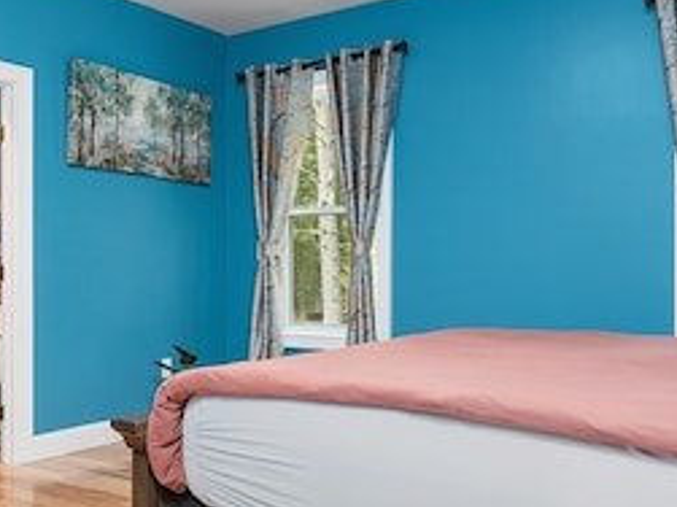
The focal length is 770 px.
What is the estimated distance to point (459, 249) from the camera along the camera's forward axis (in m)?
4.28

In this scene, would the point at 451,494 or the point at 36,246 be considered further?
the point at 36,246

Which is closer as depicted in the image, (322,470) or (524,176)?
(322,470)

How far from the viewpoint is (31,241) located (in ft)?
13.0

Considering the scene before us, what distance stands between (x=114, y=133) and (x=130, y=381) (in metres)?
1.47

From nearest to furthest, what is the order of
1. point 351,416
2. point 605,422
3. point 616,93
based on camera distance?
point 605,422 → point 351,416 → point 616,93

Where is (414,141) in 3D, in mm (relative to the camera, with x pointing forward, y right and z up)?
(4454, 418, 632)

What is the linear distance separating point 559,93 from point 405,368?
252 cm

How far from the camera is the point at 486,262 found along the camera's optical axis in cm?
419

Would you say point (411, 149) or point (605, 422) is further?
point (411, 149)

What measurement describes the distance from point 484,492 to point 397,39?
11.5 ft

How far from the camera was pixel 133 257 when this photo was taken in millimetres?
4556

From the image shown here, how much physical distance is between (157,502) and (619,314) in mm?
2634

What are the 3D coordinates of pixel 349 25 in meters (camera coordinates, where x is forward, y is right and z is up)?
(4.71, 0.05, 1.37)

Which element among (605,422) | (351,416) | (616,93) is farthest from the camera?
(616,93)

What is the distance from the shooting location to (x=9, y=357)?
3895 millimetres

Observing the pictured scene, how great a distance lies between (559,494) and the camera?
1.34 metres

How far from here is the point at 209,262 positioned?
5.14 meters

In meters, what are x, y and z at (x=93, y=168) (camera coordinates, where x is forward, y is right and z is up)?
(4.30, -1.40, 0.48)

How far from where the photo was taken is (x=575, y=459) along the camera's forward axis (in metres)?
1.34

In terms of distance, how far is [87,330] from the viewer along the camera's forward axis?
427 centimetres

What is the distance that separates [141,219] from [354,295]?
1.37 m

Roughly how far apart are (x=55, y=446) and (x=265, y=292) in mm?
1561
